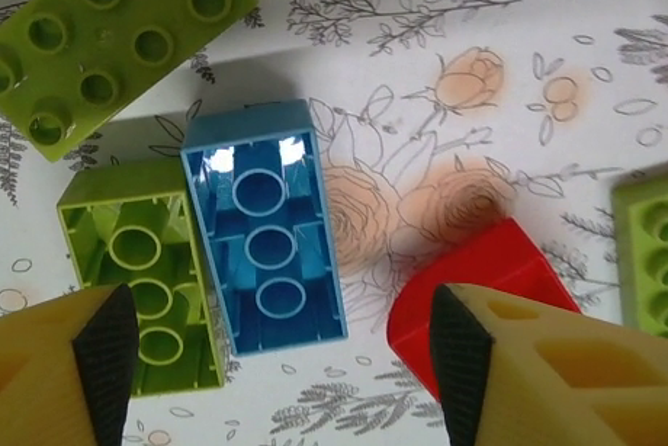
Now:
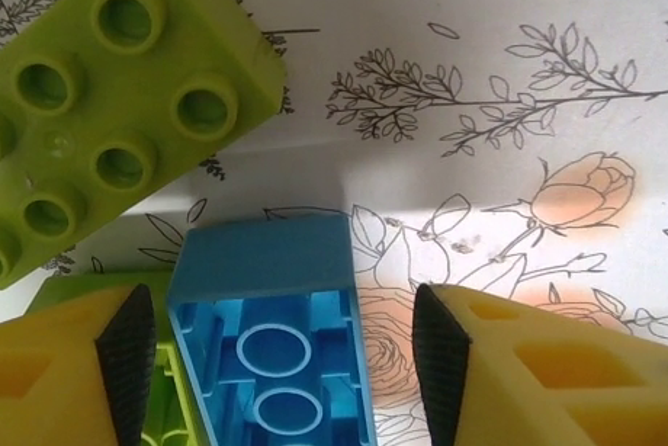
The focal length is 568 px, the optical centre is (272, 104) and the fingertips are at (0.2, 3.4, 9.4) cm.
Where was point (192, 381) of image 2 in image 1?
[200, 222]
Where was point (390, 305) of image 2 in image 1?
[341, 182]
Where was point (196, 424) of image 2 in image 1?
[202, 264]
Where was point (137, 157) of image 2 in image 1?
[164, 37]
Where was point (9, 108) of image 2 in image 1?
[75, 4]
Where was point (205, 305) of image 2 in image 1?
[208, 156]
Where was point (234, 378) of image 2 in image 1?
[228, 234]
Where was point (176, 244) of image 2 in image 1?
[178, 140]
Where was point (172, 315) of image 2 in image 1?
[185, 162]
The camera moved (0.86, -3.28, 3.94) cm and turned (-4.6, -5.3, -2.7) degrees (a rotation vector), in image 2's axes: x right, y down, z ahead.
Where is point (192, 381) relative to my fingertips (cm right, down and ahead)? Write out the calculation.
Match in image 1: (200, 222)
Lens distortion: small
Without the rotation = (200, 222) rotated by (4.6, 5.3, 2.7) degrees = (249, 172)
Disparity in y = 172 − 381 = -209 px
Pixels from centre = 172 − 104 = 68 px
Depth = (focal length × move down − pixels from centre × move ahead) / disparity = (568 × (-3.28) − 68 × 3.94) / (-209) = (-1863.04 − 267.92) / (-209) = -2130.96 / (-209) = 10.2 cm
Right of the camera = (x − centre x) × depth / focal length = (192 − 272) × 10.2 / 568 = -1.4 cm
Down from the camera = (y − centre y) × depth / focal length = (381 − 104) × 10.2 / 568 = 5.0 cm
Offset = (right, down, depth) − fingertips = (-1.4, 5.0, 10.2) − (0.2, 3.4, 9.4) = (-1.6, 1.6, 0.8) cm
Would closing now pinch that exact spot? maybe
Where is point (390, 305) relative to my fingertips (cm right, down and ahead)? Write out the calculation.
Match in image 1: (341, 182)
Lens distortion: small
Without the rotation = (341, 182) rotated by (4.6, 5.3, 2.7) degrees = (392, 141)
Disparity in y = 141 − 305 = -164 px
Pixels from centre = 141 − 104 = 37 px
Depth = (focal length × move down − pixels from centre × move ahead) / disparity = (568 × (-3.28) − 37 × 3.94) / (-164) = (-1863.04 − 145.78) / (-164) = -2008.82 / (-164) = 12.2 cm
Right of the camera = (x − centre x) × depth / focal length = (390 − 272) × 12.2 / 568 = 2.5 cm
Down from the camera = (y − centre y) × depth / focal length = (305 − 104) × 12.2 / 568 = 4.3 cm
Offset = (right, down, depth) − fingertips = (2.5, 4.3, 12.2) − (0.2, 3.4, 9.4) = (2.3, 0.9, 2.8) cm
Would closing now pinch that exact spot? no
